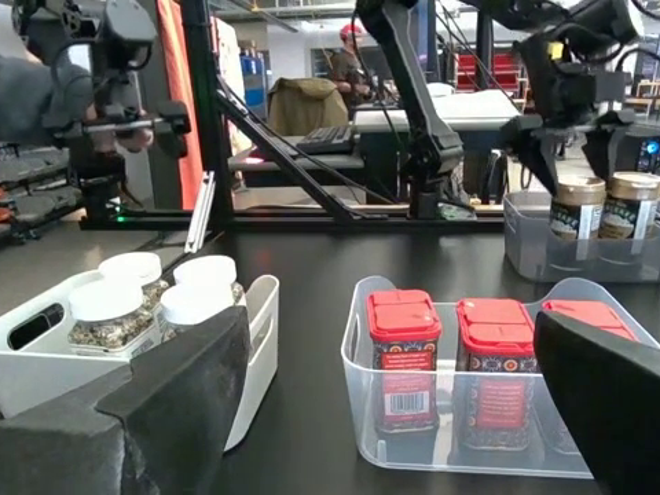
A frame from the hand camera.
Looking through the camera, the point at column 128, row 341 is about 11.9 inches away.
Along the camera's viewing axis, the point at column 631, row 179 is 20.8 inches out.
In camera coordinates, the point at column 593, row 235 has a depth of 20.7 inches.
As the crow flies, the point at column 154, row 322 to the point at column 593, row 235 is 19.3 inches.
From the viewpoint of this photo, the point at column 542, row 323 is 4.0 inches away.
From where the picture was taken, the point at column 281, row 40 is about 149.5 inches away.
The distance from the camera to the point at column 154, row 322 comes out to 12.6 inches.
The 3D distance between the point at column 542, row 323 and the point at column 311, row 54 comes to 158.9 inches.
